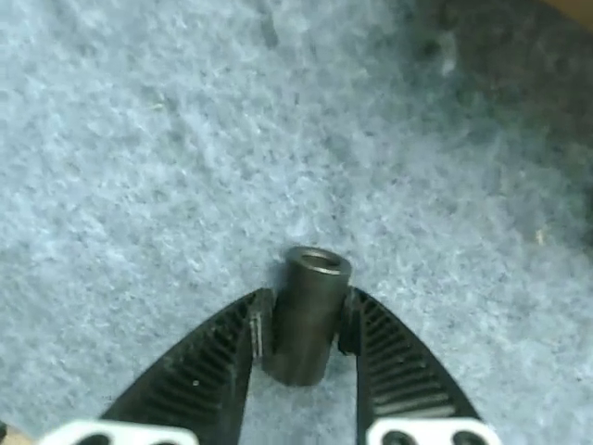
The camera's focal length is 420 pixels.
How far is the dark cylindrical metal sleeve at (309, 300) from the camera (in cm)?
11.4
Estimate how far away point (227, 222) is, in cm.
11.9
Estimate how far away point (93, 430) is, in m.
0.07
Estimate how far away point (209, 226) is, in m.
0.12
